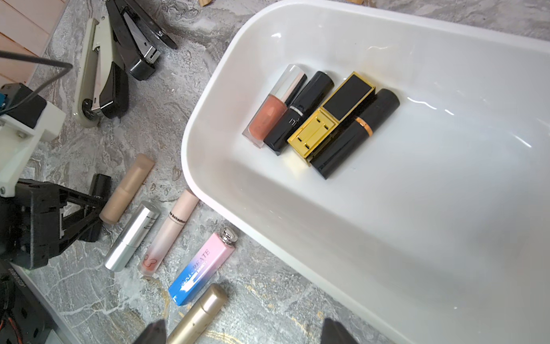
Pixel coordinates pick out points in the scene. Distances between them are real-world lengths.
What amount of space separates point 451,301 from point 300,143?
5.76 inches

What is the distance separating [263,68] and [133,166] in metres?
0.177

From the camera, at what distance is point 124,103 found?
33.2 centimetres

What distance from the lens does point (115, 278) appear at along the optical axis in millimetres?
280

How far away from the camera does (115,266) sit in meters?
0.265

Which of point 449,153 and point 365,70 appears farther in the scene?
point 365,70

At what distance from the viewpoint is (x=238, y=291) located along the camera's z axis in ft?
0.771

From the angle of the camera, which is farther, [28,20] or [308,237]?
[28,20]

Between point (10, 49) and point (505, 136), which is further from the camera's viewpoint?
point (10, 49)

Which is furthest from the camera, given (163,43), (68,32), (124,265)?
(68,32)

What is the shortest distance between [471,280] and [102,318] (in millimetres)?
342

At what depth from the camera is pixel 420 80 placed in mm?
225

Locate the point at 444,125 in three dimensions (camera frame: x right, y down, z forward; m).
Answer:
(0.127, -0.033, 0.221)

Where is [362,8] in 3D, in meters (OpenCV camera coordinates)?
(0.058, -0.103, 0.194)

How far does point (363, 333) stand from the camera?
7.86 inches

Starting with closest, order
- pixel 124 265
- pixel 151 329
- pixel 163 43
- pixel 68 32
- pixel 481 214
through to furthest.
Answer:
pixel 151 329
pixel 481 214
pixel 124 265
pixel 163 43
pixel 68 32

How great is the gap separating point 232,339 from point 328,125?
0.619 feet

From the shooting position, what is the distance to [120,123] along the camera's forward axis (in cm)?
33.9

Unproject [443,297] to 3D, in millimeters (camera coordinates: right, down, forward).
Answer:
(113, 80, 191)

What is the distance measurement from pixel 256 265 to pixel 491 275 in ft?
0.540

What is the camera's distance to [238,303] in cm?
23.2

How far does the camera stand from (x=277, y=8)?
0.730 feet

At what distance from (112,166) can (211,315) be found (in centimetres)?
22.1
